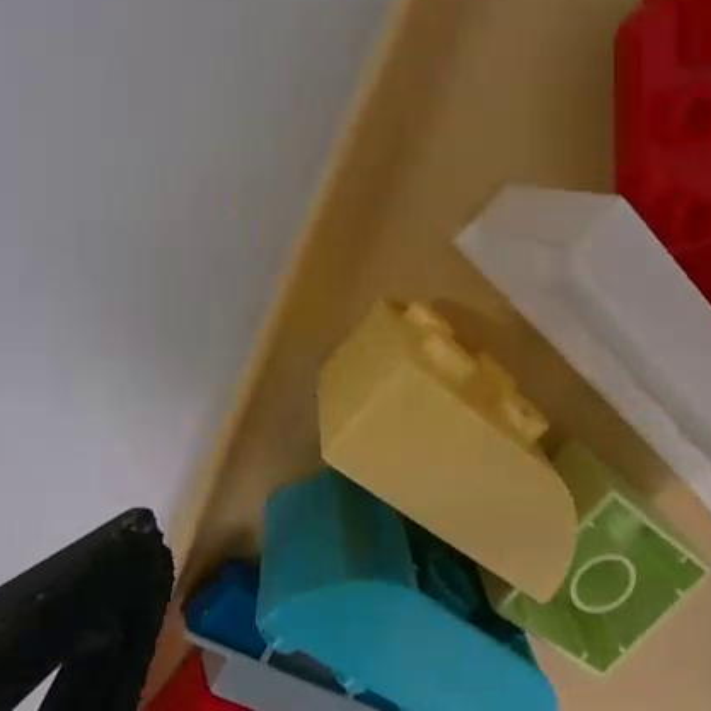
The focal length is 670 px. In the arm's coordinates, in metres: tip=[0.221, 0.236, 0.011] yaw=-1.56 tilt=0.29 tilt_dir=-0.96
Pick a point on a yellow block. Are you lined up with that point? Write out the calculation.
Yellow block: at (445, 456)
Going straight down, the gripper lands at: (432, 514)
Error right in the picture ≈ 0.003 m
Error up in the picture ≈ 0.010 m
Picture right, in the arm's axes = (cos(yaw), sin(yaw)) = (cos(-1.56), sin(-1.56)) = (0.011, -1.000)
Picture up, in the arm's axes = (-sin(yaw), cos(yaw)) = (1.000, 0.011)
Move = error right * picture right + error up * picture up = 0.003 * (0.011, -1.000) + 0.010 * (1.000, 0.011) = (0.010, -0.003) m
Target = tip + move = (0.221, 0.236) + (0.010, -0.003) = (0.231, 0.233) m
Distance to move = sqrt(0.010^2 + (-0.003)^2) = 0.010 m
Lined up (within 0.02 m)? 0.010 < 0.02, so yes
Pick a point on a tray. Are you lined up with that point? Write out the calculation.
Tray: at (532, 82)
Going straight down, the gripper lands at: (432, 514)
Error right in the picture ≈ 0.026 m
Error up in the picture ≈ 0.065 m
Picture right, in the arm's axes = (cos(yaw), sin(yaw)) = (cos(-1.56), sin(-1.56)) = (0.011, -1.000)
Picture up, in the arm's axes = (-sin(yaw), cos(yaw)) = (1.000, 0.011)
Move = error right * picture right + error up * picture up = 0.026 * (0.011, -1.000) + 0.065 * (1.000, 0.011) = (0.065, -0.025) m
Target = tip + move = (0.221, 0.236) + (0.065, -0.025) = (0.286, 0.211) m
Distance to move = sqrt(0.065^2 + (-0.025)^2) = 0.070 m
Lined up (within 0.02 m)? 0.070 >= 0.02, so no
